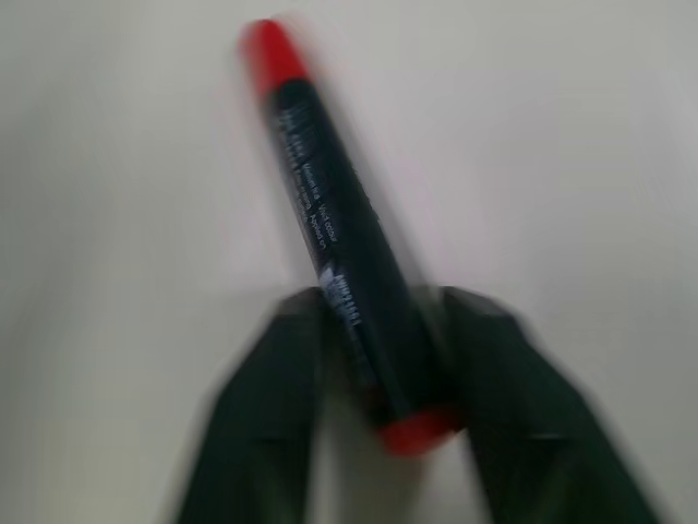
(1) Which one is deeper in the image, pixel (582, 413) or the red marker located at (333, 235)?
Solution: I'd go with the red marker located at (333, 235).
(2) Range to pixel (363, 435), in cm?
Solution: Depth: 8.9cm.
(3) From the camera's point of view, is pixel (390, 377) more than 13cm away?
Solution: No
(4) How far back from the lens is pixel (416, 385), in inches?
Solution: About 3.2in.
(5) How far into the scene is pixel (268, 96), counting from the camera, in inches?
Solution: The depth is 4.5in.
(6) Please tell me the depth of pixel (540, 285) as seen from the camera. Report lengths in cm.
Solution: That's 10.2cm.
